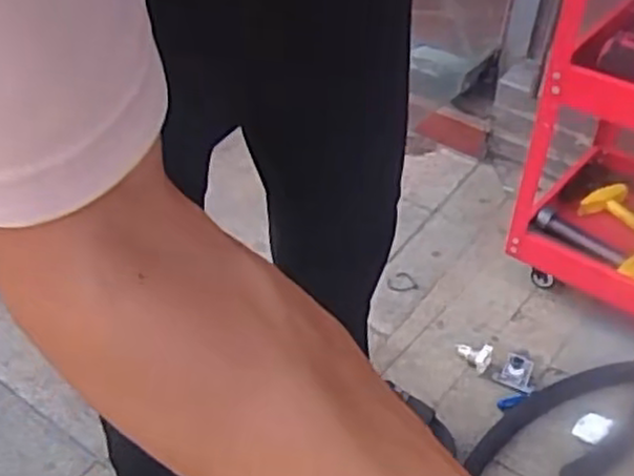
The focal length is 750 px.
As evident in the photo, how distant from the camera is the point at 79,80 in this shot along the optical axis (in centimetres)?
20.2

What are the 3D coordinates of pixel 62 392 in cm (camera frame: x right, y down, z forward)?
(-36.0, 22.3, 104.4)

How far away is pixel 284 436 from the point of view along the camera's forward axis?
232mm

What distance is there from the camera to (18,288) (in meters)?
0.251

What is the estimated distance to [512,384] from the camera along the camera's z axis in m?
1.104

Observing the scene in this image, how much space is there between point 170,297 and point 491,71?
1.416 metres

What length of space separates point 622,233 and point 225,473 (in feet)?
3.814

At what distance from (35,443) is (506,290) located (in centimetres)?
78.2

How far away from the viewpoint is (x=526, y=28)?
1430 millimetres

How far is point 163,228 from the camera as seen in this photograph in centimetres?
25.0

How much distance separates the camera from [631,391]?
1086 mm

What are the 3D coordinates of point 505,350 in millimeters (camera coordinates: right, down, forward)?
(295, 180, 1151)

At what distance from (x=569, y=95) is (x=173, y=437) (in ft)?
2.996

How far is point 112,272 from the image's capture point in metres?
0.233

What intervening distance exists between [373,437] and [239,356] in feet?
0.172

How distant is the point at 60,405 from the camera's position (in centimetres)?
102.8

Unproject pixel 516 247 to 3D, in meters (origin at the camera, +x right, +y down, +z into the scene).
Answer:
(0.328, 0.021, 1.225)
